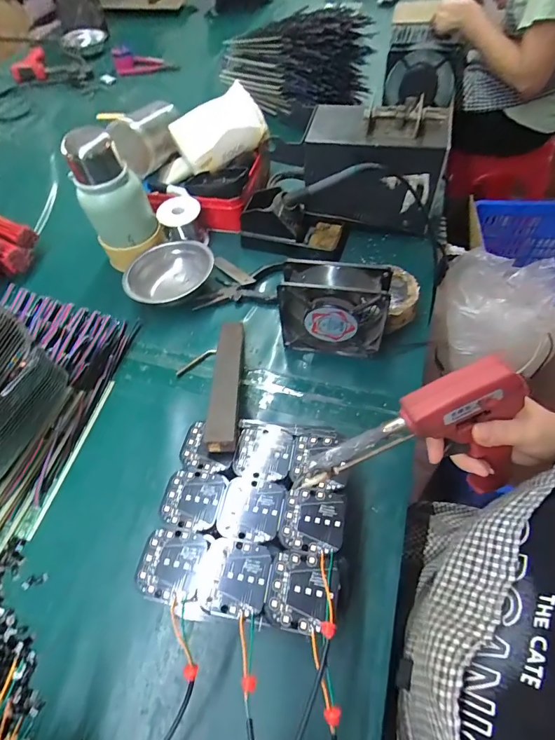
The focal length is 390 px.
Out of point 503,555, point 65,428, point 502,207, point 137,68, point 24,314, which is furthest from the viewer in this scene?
point 502,207

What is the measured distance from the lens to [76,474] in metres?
0.450

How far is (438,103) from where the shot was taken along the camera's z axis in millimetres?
745

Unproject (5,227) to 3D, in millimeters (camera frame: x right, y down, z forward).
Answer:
(-415, -217, 596)

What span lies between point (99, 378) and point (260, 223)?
312mm

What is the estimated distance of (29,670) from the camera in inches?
13.65

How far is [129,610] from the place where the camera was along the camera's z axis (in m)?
0.371

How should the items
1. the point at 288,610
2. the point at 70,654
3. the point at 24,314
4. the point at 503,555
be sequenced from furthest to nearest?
the point at 24,314
the point at 70,654
the point at 288,610
the point at 503,555

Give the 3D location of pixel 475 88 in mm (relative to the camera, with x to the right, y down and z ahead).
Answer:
(533, -758, 1054)

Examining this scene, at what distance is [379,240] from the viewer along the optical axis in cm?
60.5

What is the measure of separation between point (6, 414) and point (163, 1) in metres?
1.459

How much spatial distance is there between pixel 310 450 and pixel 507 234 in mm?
1228

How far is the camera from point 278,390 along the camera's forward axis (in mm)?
480

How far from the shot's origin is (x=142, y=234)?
57.0 centimetres

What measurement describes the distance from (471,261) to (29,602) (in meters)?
0.798

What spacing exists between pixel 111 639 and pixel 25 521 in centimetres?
15.5

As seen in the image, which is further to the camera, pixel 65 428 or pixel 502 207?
pixel 502 207

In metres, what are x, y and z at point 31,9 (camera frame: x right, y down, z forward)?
(-0.811, -1.187, 1.288)

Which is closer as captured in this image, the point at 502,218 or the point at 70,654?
the point at 70,654

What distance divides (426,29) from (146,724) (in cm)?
151.9

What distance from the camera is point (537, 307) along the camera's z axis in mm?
670

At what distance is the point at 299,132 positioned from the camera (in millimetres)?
614

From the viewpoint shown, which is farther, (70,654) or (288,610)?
(70,654)
